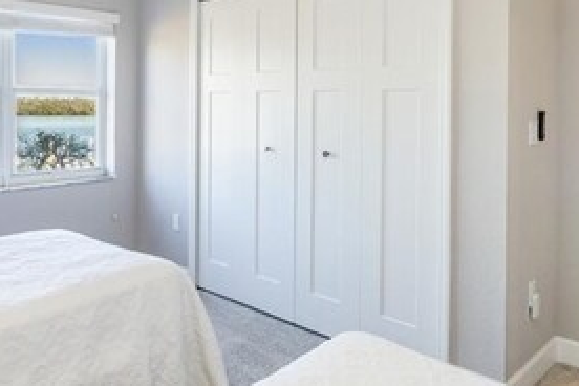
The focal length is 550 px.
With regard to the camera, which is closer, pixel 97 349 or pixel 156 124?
pixel 97 349

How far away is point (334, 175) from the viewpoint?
9.78 feet

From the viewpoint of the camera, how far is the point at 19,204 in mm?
3511

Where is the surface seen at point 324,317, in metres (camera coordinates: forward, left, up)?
(3.16, -0.18, -0.64)

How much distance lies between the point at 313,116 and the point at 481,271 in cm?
115

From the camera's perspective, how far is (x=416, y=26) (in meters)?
2.54

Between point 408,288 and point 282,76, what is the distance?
1.32 meters

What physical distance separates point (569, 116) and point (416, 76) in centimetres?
80

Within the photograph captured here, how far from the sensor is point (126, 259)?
2.17 m

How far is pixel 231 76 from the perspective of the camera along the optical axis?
11.2 ft

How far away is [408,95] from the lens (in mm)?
2629

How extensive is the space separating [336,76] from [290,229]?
0.93 meters

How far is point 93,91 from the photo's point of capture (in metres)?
3.90

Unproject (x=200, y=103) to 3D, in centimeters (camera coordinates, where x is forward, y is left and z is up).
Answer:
(363, 60, 61)

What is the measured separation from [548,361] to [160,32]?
305cm

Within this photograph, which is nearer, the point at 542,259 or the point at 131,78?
the point at 542,259

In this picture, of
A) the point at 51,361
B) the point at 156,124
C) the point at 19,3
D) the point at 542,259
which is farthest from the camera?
the point at 156,124

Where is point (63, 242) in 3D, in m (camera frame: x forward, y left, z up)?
(2.39, 0.97, -0.19)

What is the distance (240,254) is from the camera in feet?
11.6

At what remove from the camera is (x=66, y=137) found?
383cm

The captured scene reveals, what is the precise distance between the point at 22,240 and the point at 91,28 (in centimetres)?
191

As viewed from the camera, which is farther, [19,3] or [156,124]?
[156,124]

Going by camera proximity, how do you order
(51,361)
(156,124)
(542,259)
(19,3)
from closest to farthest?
(51,361) < (542,259) < (19,3) < (156,124)
